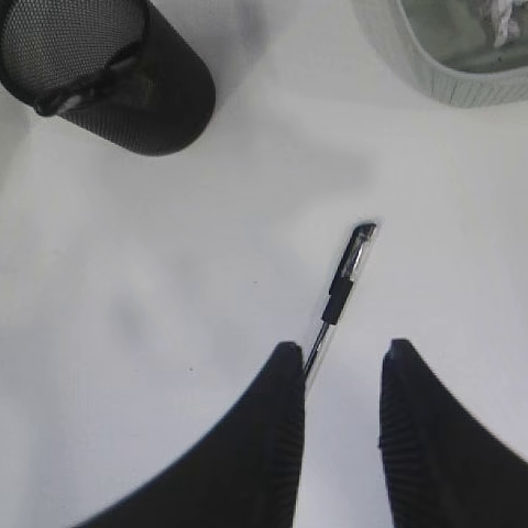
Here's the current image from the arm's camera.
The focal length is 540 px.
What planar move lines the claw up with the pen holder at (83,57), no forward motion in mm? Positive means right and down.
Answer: (-151, -38)
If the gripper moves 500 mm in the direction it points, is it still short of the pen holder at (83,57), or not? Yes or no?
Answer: No
